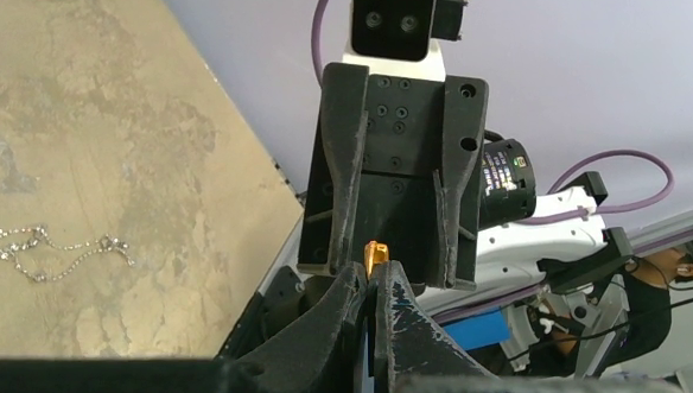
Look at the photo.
Prompt: I wonder if the surface at 142,306 is further away from the camera than the surface at 684,329. Answer yes or no.
Response: no

Prompt: Give me the depth of the surface at 255,309. A rough figure will do.
Response: approx. 0.63 metres

Prompt: how much deeper in the frame is the surface at 491,27 than the surface at 18,26
A rough figure will do.
Response: approx. 0.16 metres

Prompt: At what distance from the camera does the surface at 566,131 appear? A rough figure will do.
Response: approx. 0.71 metres

